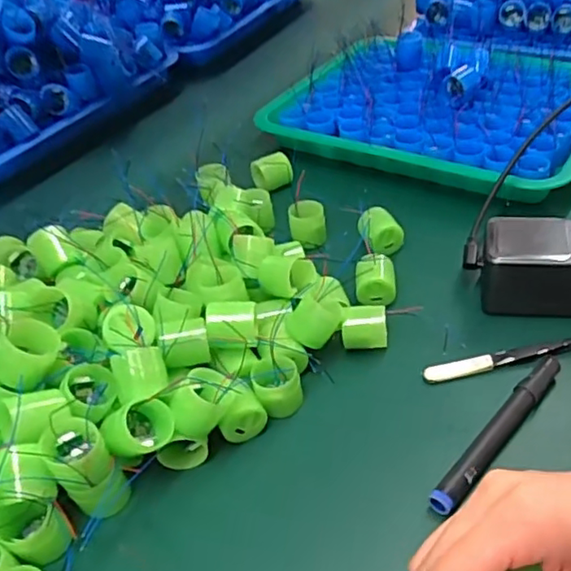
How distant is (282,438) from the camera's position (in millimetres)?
369

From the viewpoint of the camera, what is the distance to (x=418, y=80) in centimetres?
65.9

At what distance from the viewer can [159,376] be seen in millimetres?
357

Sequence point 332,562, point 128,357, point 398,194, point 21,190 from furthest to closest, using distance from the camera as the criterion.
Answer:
1. point 21,190
2. point 398,194
3. point 128,357
4. point 332,562

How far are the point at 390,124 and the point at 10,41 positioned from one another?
15.62 inches

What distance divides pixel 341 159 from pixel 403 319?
243mm

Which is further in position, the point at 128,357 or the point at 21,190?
the point at 21,190

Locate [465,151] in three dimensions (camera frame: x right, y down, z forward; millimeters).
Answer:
(163, -116, 541)

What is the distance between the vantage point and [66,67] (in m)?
0.711

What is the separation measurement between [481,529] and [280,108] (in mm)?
525

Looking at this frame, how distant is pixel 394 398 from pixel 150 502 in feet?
0.528

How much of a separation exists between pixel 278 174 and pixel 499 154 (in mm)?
199

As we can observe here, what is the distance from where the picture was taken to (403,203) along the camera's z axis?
21.49 inches

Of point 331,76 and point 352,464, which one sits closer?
point 352,464

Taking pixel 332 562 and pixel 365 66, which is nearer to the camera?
pixel 332 562

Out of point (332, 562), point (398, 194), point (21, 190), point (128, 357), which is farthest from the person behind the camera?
point (21, 190)

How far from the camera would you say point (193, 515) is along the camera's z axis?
33.7 cm

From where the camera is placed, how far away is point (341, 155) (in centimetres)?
60.0

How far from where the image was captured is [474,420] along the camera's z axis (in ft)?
1.163

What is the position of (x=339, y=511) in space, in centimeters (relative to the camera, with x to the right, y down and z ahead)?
(3.2, 13.2, 33.5)

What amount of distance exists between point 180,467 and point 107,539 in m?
0.055

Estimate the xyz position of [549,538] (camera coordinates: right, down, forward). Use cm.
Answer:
(8.9, 8.5, 18.3)

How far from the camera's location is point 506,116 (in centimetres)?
58.5
